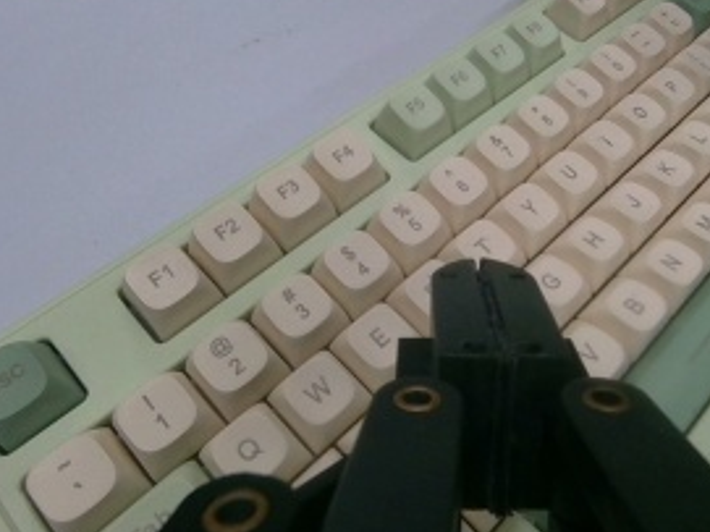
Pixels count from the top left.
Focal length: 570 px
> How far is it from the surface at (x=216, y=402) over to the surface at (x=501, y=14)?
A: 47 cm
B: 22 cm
B
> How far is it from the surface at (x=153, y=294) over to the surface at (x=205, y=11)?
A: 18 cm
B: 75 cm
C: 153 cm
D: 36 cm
A
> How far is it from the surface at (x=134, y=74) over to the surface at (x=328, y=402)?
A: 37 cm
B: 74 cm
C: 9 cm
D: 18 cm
D
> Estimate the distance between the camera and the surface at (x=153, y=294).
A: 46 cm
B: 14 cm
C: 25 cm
B
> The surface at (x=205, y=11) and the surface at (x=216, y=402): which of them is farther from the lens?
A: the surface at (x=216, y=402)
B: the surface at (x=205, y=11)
B
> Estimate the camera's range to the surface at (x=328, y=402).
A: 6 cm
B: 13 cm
B
